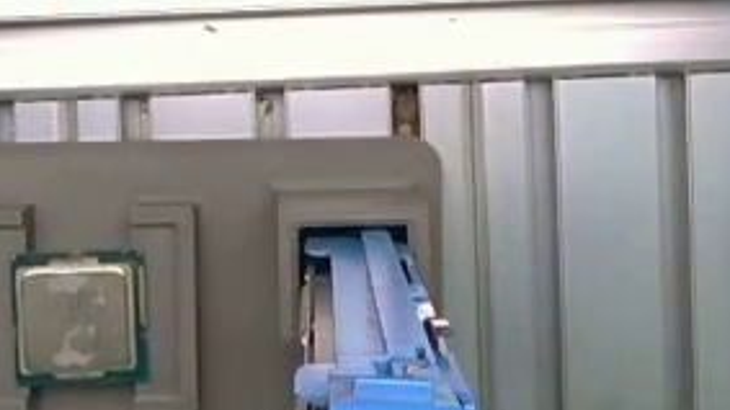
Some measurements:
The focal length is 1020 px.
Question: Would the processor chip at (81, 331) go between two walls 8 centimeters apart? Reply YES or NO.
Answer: YES.

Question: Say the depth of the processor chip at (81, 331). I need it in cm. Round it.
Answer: About 28 centimeters.

